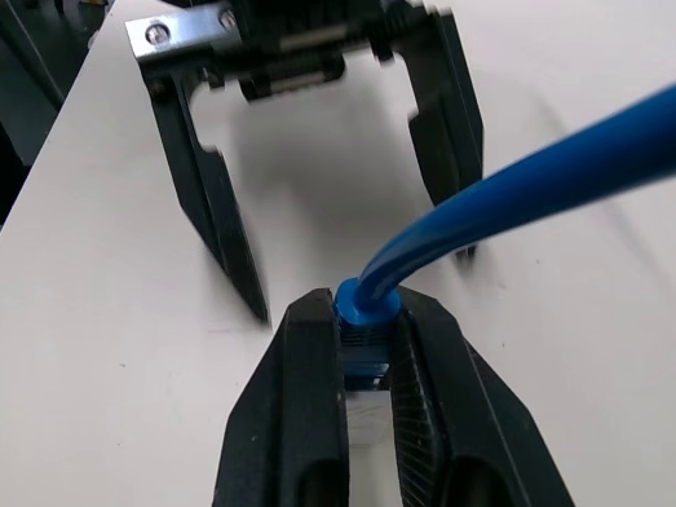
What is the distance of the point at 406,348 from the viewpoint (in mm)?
77

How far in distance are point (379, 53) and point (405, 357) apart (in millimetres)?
110

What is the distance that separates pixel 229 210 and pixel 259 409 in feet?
0.288

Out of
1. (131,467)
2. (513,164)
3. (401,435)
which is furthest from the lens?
(131,467)

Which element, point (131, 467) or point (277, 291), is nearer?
point (131, 467)

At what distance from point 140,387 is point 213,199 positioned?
5.6cm

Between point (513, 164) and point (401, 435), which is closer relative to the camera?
point (513, 164)

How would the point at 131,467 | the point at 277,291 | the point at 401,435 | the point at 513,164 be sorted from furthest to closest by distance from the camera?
the point at 277,291 > the point at 131,467 > the point at 401,435 > the point at 513,164

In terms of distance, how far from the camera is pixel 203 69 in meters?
0.138

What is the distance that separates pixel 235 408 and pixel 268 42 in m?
0.094

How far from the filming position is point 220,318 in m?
0.151

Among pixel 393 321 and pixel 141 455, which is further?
pixel 141 455

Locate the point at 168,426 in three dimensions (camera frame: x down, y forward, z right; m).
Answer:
(0.046, 0.132, -0.045)

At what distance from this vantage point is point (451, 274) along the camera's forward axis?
0.533 feet

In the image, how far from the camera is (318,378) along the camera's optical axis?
68 millimetres

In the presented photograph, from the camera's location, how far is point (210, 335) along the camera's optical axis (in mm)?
147

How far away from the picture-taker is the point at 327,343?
74 millimetres

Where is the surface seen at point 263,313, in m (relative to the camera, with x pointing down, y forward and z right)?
(0.018, 0.151, -0.022)

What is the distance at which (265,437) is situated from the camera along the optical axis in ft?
0.203

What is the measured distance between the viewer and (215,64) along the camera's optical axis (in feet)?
0.452

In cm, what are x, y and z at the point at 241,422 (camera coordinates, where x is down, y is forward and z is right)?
(2.2, 6.4, -1.2)

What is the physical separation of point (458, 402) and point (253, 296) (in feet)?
0.303
